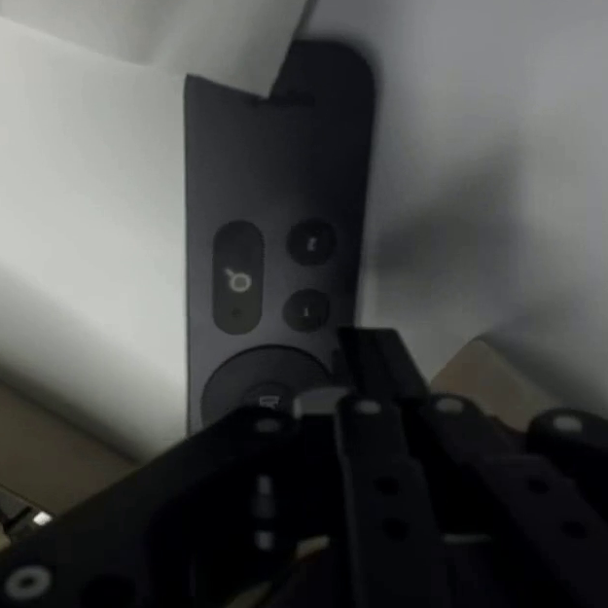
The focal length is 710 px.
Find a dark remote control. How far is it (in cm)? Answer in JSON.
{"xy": [278, 166], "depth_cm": 17.6}
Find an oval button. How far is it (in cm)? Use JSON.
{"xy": [239, 278], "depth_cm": 18.8}
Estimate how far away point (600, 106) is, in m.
0.183
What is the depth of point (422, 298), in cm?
20.2
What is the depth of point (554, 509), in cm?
9.3
